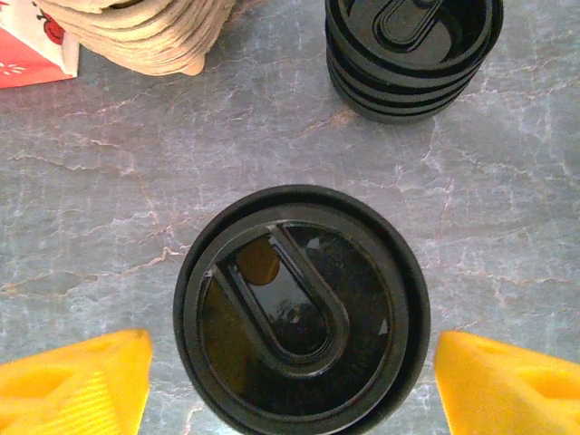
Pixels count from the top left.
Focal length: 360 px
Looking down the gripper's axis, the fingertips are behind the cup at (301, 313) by 2.1 cm.
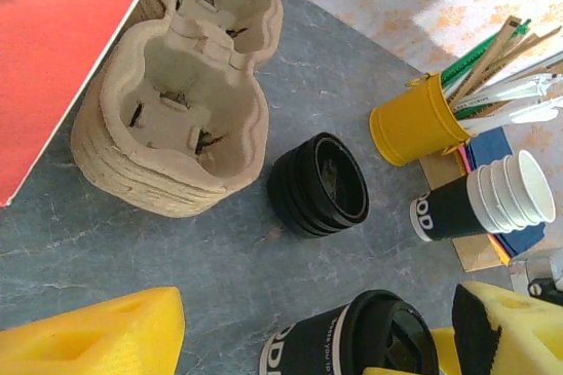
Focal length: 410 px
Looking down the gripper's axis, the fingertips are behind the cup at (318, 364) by 10.5 cm.
